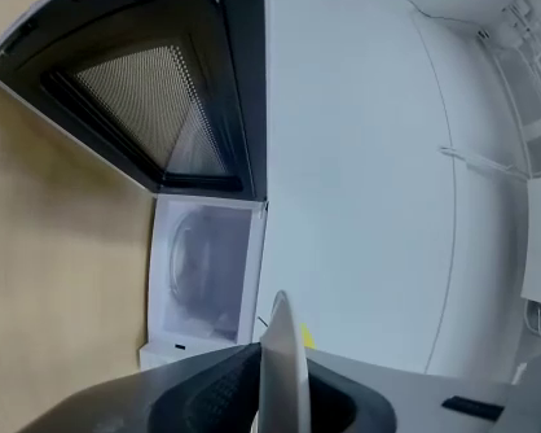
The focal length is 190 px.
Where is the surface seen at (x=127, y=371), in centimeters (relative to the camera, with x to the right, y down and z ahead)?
(-27.9, 29.2, 25.0)

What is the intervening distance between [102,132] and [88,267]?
0.18 meters

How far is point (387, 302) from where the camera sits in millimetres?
833

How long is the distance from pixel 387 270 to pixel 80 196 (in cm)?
108.6

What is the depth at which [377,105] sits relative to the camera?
0.95 metres

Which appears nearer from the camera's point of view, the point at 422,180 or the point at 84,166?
the point at 84,166

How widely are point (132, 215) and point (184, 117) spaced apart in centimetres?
22.7

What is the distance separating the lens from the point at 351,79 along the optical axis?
96.3cm

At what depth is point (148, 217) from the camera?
0.35m

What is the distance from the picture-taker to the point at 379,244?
0.86 m

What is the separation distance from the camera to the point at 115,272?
258mm

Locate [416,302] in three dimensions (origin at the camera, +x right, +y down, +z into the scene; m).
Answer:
(0.778, 0.425, 0.838)

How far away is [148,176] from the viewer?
11.10 inches

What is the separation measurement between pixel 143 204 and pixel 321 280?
761 mm

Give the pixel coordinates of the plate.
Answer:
(285,429)

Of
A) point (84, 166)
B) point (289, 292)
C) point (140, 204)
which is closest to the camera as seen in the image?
point (84, 166)

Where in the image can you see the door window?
(159, 93)

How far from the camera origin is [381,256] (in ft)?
2.82
